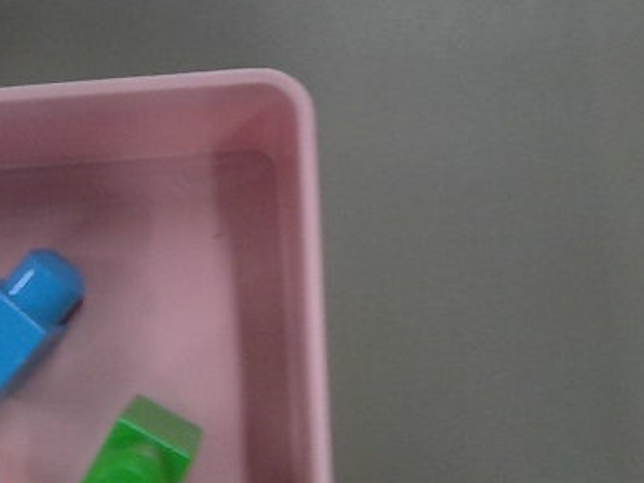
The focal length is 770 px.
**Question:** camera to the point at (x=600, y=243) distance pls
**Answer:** 32.3cm

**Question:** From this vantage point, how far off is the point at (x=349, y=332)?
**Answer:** 31.8cm

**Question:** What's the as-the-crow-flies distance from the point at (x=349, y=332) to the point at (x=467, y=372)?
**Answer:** 5.0cm

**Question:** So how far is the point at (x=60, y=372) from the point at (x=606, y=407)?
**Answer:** 22.2cm

